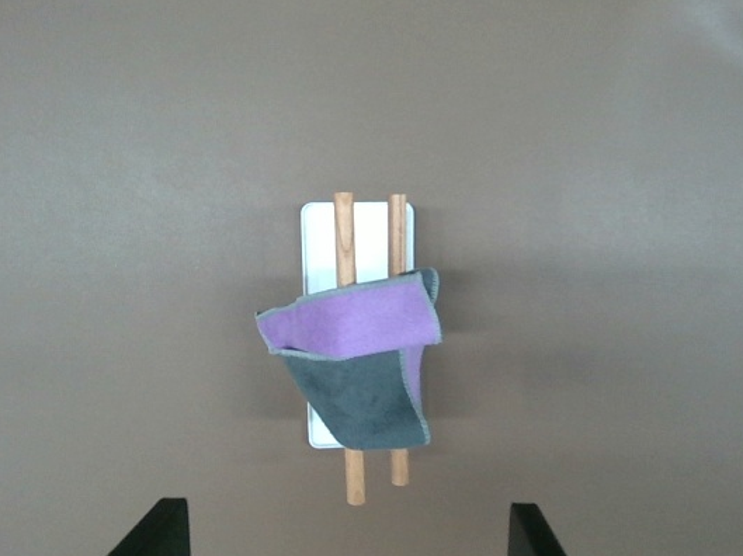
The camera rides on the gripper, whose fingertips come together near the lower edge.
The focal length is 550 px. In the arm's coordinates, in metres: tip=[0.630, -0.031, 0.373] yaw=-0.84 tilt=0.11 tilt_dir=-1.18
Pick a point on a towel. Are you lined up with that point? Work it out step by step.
Towel: pixel (353, 367)
Where the gripper would land: (336, 372)
Error right in the picture ≈ 0.012 m
Error up in the picture ≈ 0.004 m
Picture right, in the arm's axes = (cos(yaw), sin(yaw)) = (cos(-0.84), sin(-0.84)) = (0.667, -0.745)
Picture up, in the arm's axes = (-sin(yaw), cos(yaw)) = (0.745, 0.667)
Move = error right × picture right + error up × picture up = 0.012 × (0.667, -0.745) + 0.004 × (0.745, 0.667) = (0.011, -0.006) m
New position = tip + move = (0.630, -0.031) + (0.011, -0.006) = (0.641, -0.037) m
Distance to move = √(0.011² + (-0.006)²) = 0.013 m
Lined up (within 0.02 m)? 0.013 < 0.02, so yes
